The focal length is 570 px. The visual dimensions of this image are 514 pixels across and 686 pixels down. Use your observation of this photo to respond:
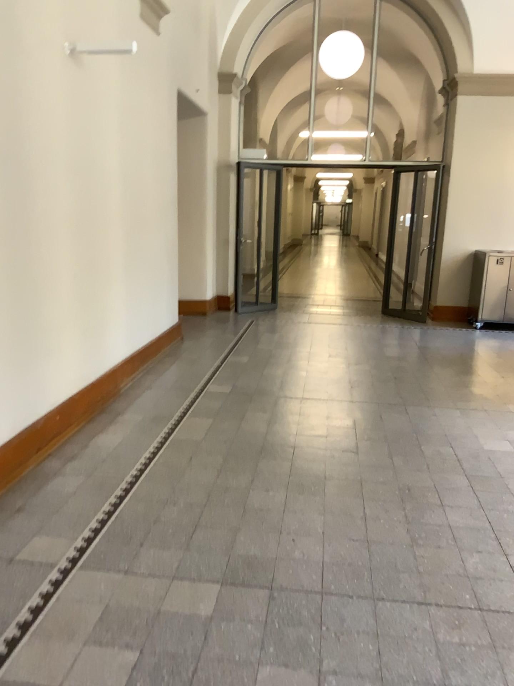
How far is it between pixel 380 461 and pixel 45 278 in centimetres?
227

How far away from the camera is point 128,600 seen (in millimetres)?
2174

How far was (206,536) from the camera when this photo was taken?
8.59 feet

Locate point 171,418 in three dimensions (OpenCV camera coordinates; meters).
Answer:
(-0.60, 0.59, 4.05)

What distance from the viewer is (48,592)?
86.8 inches

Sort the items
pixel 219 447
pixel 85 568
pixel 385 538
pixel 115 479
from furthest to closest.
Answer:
pixel 219 447 → pixel 115 479 → pixel 385 538 → pixel 85 568

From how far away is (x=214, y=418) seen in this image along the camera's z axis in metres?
4.08

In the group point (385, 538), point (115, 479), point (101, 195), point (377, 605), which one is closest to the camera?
point (377, 605)

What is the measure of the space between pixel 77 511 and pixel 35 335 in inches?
42.2

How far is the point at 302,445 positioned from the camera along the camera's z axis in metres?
3.66

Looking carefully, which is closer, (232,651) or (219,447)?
(232,651)

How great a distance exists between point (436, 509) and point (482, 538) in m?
0.29

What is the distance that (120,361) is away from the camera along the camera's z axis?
15.5ft

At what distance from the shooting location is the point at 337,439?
376 centimetres

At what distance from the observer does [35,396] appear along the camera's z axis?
331 centimetres

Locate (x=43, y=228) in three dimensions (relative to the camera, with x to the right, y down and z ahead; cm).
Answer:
(-123, -62, 328)

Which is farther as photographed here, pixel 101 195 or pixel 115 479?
pixel 101 195

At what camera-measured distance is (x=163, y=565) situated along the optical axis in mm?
2400

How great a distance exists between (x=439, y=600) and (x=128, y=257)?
3.54 metres

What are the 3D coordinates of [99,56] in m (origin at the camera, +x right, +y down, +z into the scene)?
(-1.09, -1.94, 3.96)

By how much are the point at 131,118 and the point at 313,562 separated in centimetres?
380

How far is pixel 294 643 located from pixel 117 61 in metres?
4.10

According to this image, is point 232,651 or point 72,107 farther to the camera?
point 72,107
